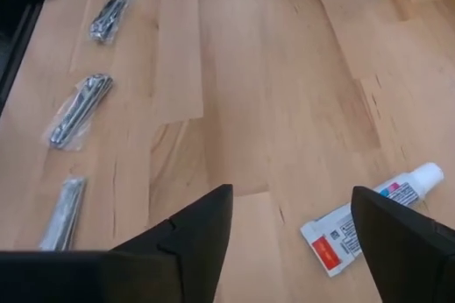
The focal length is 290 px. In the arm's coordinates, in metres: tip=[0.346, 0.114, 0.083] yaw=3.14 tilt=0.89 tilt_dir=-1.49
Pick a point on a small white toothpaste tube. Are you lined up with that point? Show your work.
Small white toothpaste tube: pixel (329, 232)
Where the gripper would land, going straight down: (300, 245)
Offset right in the image: about 0.019 m
Offset up in the image: about 0.006 m
Image right, in the arm's axes = (cos(yaw), sin(yaw)) = (cos(3.14), sin(3.14)) = (-1.000, 0.002)
Image up, in the arm's axes = (-sin(yaw), cos(yaw)) = (-0.002, -1.000)
Move = offset right * image right + offset up * image up = 0.019 * (-1.000, 0.002) + 0.006 * (-0.002, -1.000) = (-0.019, -0.006) m
Target = tip + move = (0.346, 0.114) + (-0.019, -0.006) = (0.327, 0.108) m
Length of the move = sqrt((-0.019)^2 + (-0.006)^2) = 0.01992 m
Lined up (within 0.02 m)? 0.01992 < 0.02, so yes
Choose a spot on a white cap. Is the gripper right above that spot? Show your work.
White cap: pixel (428, 175)
Where the gripper would land, going straight down: (300, 245)
Offset right in the image: about 0.087 m
Offset up in the image: about 0.040 m
Image right, in the arm's axes = (cos(yaw), sin(yaw)) = (cos(3.14), sin(3.14)) = (-1.000, 0.002)
Image up, in the arm's axes = (-sin(yaw), cos(yaw)) = (-0.002, -1.000)
Move = offset right * image right + offset up * image up = 0.087 * (-1.000, 0.002) + 0.040 * (-0.002, -1.000) = (-0.087, -0.040) m
Target = tip + move = (0.346, 0.114) + (-0.087, -0.040) = (0.259, 0.074) m
Length of the move = sqrt((-0.087)^2 + (-0.040)^2) = 0.096 m
Lined up (within 0.02 m)? 0.096 >= 0.02, so no
